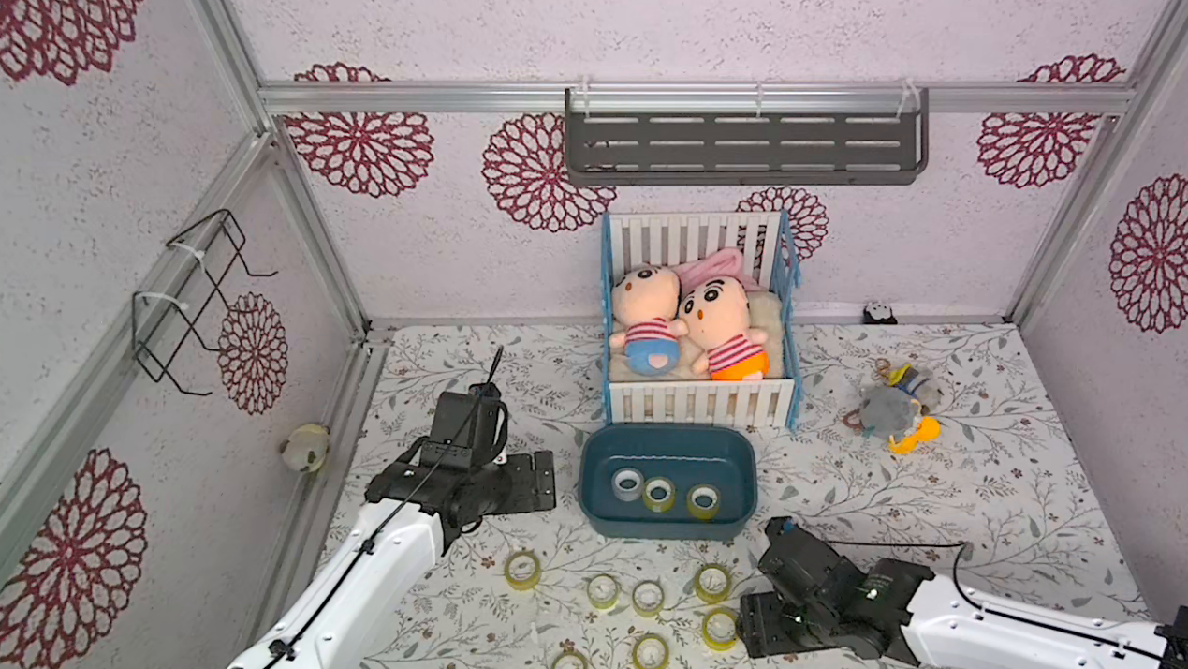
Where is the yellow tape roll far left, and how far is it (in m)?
(522, 570), 0.945 m
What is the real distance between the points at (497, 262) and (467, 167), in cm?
18.1
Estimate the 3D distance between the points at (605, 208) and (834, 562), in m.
0.69
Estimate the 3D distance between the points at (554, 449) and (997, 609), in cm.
68.3
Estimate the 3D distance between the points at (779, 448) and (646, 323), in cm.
28.2
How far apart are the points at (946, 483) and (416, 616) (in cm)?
77.0
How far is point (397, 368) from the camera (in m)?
1.18
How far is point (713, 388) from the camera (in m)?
1.03
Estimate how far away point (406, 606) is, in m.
0.92
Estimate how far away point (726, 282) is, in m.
1.06
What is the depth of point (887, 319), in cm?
126.4
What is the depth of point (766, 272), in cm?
119.2
